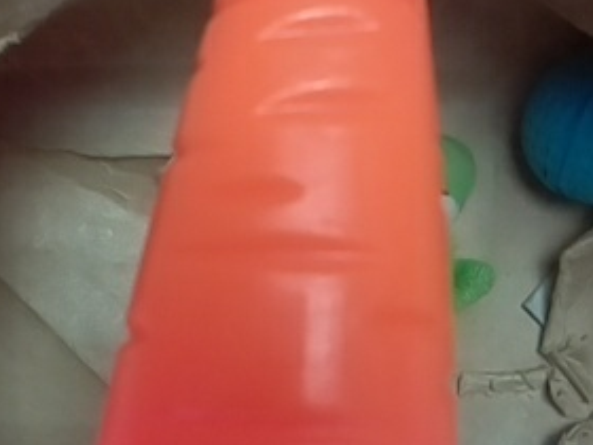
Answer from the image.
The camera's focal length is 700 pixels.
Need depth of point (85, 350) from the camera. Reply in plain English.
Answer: Close to 181 mm.
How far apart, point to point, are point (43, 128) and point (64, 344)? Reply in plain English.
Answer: ~58 mm
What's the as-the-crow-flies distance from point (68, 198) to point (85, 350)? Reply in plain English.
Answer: It comes to 41 mm.
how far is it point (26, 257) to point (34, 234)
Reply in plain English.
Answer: Looks like 7 mm.
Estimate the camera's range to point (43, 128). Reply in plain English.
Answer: Depth: 181 mm.
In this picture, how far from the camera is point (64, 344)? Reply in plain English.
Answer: Its depth is about 180 mm.
